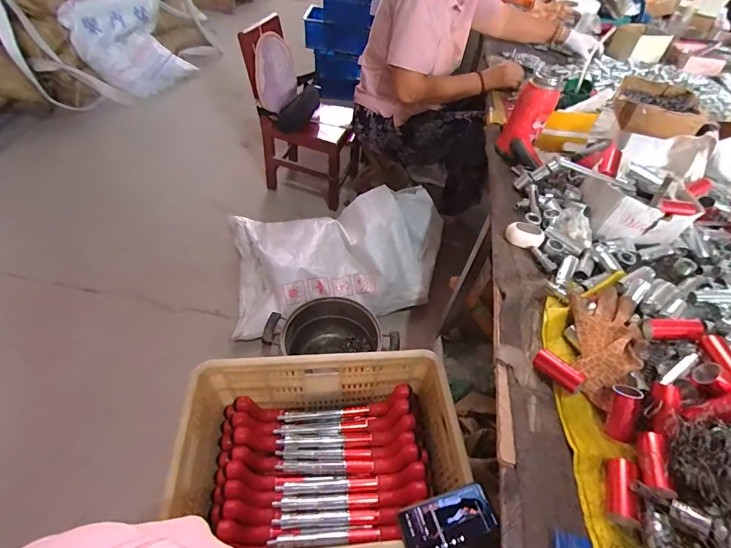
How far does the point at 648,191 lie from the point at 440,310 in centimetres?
70.3

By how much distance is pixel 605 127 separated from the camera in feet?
3.269

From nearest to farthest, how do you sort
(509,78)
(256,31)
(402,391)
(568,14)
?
(402,391), (509,78), (256,31), (568,14)

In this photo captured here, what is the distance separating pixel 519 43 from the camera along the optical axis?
1.375m

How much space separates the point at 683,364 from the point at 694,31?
1855mm

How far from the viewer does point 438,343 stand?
1173mm

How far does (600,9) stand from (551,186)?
1232mm

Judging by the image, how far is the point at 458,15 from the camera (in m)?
1.171

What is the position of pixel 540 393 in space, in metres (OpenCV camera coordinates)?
(0.232, 0.159, 0.494)

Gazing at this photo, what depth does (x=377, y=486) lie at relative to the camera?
0.827m

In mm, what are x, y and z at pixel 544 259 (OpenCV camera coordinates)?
(312, -26, 647)

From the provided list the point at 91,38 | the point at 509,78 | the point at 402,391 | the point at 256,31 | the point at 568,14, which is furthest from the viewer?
the point at 91,38

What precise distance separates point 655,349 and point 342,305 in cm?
74.5

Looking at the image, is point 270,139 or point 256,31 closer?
point 256,31

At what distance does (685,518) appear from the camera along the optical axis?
0.384 meters

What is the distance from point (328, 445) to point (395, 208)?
2.532 feet

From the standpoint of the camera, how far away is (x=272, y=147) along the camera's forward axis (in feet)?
5.049

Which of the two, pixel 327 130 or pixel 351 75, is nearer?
pixel 327 130

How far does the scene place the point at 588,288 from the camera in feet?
1.968

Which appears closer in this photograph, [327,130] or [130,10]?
[327,130]

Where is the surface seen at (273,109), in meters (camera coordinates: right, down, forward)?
(-0.359, -0.644, 1.455)

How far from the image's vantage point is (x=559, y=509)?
0.406 m

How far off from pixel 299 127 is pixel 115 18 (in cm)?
160.5
